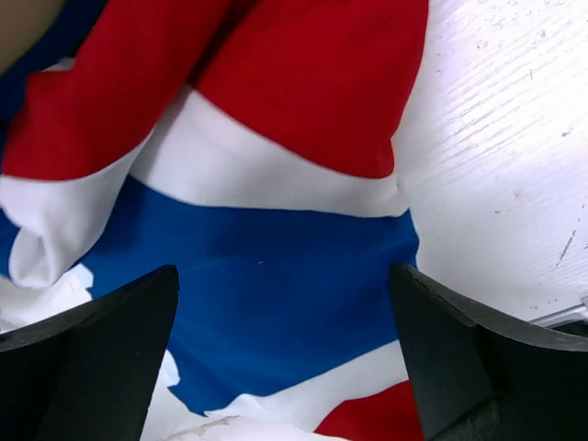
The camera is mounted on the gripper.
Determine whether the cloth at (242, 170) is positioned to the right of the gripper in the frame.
no
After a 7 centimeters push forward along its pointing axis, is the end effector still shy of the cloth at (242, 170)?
no
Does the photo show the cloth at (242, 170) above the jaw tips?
yes
